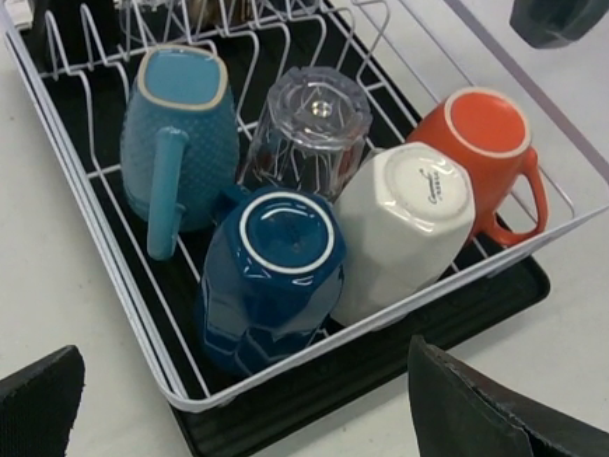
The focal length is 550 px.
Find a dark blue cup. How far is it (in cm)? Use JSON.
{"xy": [273, 275], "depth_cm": 25.9}
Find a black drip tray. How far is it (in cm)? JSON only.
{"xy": [280, 422], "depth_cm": 36.3}
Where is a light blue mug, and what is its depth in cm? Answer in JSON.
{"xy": [178, 126], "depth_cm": 30.9}
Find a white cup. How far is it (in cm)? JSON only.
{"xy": [413, 226], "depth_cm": 28.6}
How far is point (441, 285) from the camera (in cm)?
32.5
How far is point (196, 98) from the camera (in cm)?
30.6
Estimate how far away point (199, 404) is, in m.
0.29
